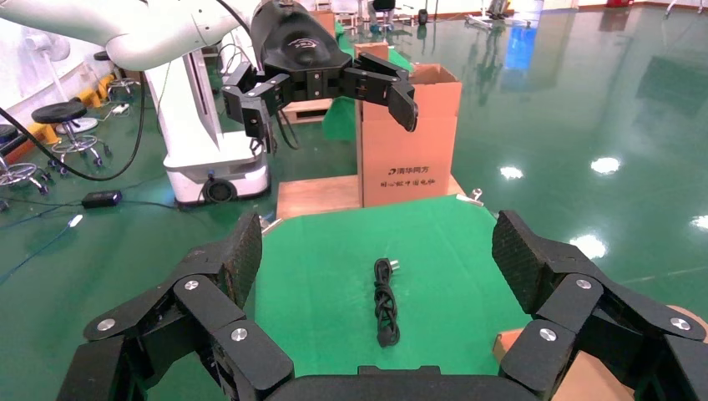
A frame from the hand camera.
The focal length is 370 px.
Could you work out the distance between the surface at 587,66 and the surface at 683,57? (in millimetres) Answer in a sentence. The surface at 683,57 lies at a distance from the surface at 587,66 of about 1114 millimetres.
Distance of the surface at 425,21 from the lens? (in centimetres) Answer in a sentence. The surface at 425,21 sits 544.3 centimetres from the camera.
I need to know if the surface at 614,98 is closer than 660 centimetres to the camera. yes
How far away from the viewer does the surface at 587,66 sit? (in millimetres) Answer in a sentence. The depth of the surface at 587,66 is 3957 millimetres.
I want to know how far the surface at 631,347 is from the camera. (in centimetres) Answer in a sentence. The surface at 631,347 sits 9.1 centimetres from the camera.
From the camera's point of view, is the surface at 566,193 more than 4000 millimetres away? no
